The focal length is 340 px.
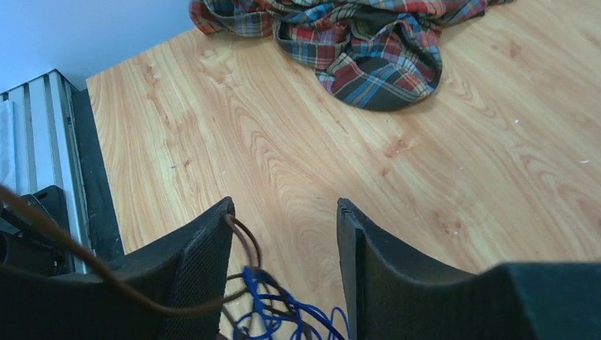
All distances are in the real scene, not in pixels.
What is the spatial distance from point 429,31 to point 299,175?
0.218 metres

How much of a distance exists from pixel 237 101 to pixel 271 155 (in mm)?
89

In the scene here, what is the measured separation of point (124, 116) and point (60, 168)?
3.74 inches

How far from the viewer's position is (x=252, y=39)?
17.51 inches

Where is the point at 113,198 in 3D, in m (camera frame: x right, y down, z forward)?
(-0.199, 0.030, 0.359)

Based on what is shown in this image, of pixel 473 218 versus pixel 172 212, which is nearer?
pixel 473 218

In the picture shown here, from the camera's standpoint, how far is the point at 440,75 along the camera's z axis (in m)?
0.368

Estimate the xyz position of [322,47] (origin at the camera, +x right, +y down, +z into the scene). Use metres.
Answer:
(0.024, -0.136, 0.372)

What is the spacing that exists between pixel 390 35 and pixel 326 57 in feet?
0.244

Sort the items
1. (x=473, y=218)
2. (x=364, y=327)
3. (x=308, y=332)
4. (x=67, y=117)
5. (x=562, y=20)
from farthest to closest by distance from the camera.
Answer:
(x=67, y=117)
(x=562, y=20)
(x=473, y=218)
(x=308, y=332)
(x=364, y=327)

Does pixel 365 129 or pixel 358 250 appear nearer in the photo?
pixel 358 250

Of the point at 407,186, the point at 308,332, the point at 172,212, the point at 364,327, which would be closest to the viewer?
the point at 364,327

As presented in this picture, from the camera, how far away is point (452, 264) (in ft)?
0.903

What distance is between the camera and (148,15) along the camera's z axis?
48.0 cm

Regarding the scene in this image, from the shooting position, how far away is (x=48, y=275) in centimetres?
29.9

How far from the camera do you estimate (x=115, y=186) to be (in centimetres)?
36.6

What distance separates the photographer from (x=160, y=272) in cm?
7.0

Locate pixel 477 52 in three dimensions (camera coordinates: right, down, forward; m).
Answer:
(0.199, -0.132, 0.375)

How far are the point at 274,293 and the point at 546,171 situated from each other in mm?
261

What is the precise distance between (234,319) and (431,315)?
0.867 ft

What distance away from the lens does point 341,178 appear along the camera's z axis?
0.329m

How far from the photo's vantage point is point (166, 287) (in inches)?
2.79

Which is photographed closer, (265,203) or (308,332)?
(308,332)
